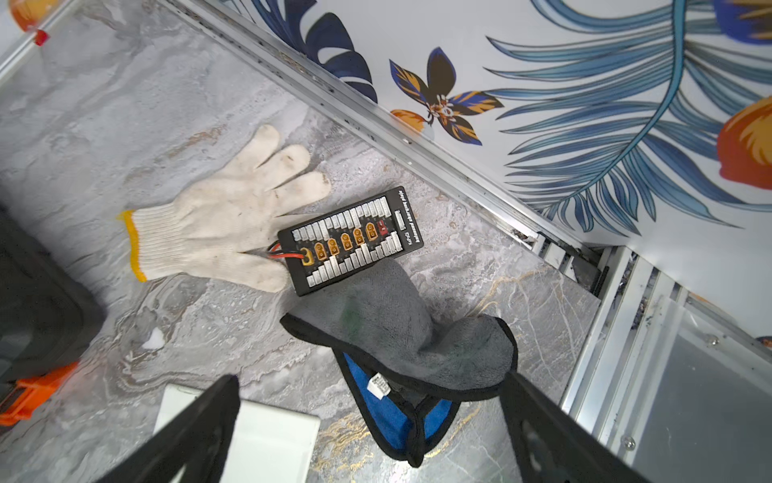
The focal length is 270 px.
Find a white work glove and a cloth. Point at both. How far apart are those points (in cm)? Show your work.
White work glove: at (194, 235), depth ≈ 29.4 cm
Cloth: at (443, 364), depth ≈ 24.5 cm
Difference in the image plane ≈ 28.1 cm
Depth difference = 29.4 - 24.5 = 4.9 cm
Total distance = √(difference in the image plane² + depth difference²) = √(28.1² + 4.9²) = 28.5 cm
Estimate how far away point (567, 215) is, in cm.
34.1
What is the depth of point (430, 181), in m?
0.328
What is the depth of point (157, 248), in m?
0.289
